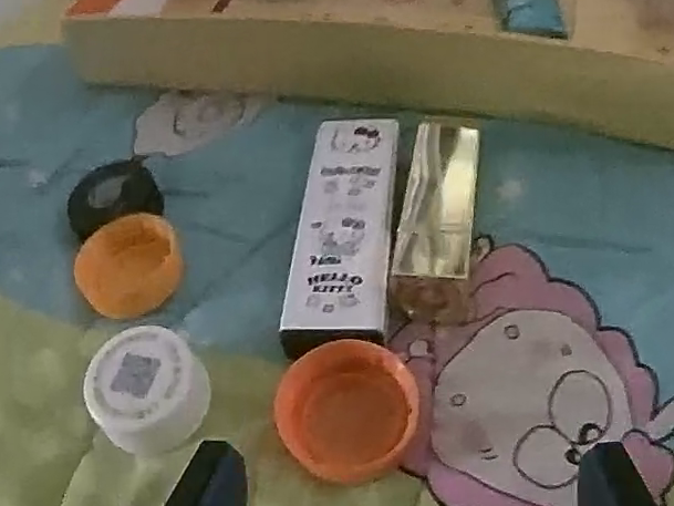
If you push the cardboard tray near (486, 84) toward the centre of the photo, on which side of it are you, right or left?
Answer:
Right
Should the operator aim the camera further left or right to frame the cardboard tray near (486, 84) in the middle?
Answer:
Right
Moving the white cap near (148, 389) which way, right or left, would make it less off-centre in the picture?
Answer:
Right
